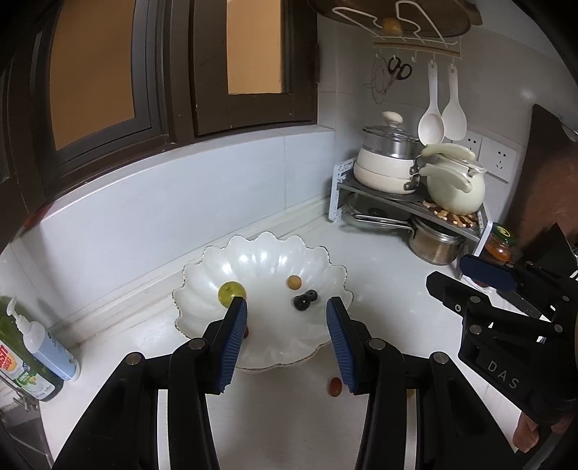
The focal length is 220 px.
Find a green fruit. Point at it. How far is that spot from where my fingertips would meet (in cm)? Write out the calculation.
Where the fingertips would meet: pixel (286, 303), depth ≈ 13.1 cm
Green fruit: pixel (231, 289), depth ≈ 35.3 cm
Ahead = object depth - fingertip depth = 35.3 - 13.1 = 22.2 cm
Right of the fingertips ≈ -9.0 cm
Down from the fingertips ≈ 3.8 cm
Distance = √(ahead² + right² + down²) = √(22.2² + (-9.0)² + 3.8²) = 24.3 cm
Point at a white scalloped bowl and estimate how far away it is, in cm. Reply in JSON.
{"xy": [285, 335], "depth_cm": 33.5}
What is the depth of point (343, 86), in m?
0.476
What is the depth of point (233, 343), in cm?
8.8
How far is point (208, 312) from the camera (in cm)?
35.6
